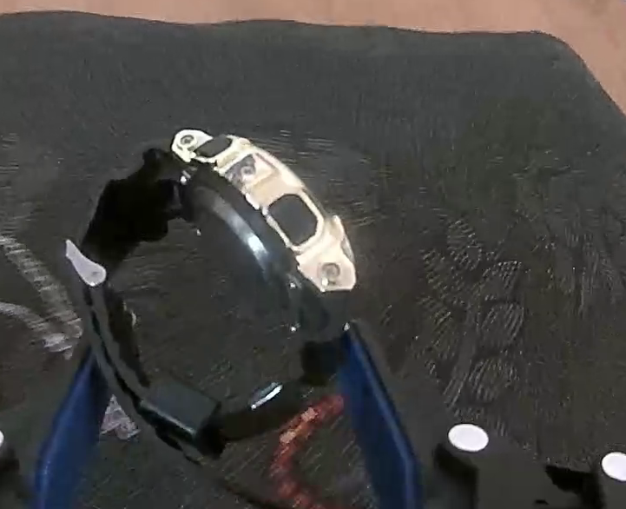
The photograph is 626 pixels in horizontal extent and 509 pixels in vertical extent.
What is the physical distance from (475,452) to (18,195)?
239mm

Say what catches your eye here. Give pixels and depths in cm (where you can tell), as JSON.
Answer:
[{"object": "bead bracelet", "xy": [312, 461]}, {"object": "cloth", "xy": [485, 157], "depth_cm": 28.5}, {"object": "watch", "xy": [250, 245], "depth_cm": 10.1}]

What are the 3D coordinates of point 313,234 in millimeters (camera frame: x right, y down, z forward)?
(0, -4, 102)

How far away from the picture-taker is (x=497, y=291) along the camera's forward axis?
24.4 centimetres

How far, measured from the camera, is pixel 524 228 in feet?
0.868

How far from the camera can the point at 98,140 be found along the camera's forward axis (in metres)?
0.257

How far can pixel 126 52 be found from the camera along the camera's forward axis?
29.3 centimetres

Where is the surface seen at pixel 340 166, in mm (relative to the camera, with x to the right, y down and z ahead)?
(14, -44, 268)

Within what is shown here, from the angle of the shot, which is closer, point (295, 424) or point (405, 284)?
point (295, 424)

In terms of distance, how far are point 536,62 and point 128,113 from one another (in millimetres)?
277

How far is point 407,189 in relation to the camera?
0.873ft

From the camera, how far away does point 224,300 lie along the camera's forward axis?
22.5 cm

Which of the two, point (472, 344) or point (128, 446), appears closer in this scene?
point (128, 446)

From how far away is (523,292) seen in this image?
9.67 inches

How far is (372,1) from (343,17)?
0.338 feet

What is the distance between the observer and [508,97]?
12.39 inches

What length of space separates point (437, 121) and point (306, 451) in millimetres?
194

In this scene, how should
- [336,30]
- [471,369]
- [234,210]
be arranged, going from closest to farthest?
[234,210] < [471,369] < [336,30]
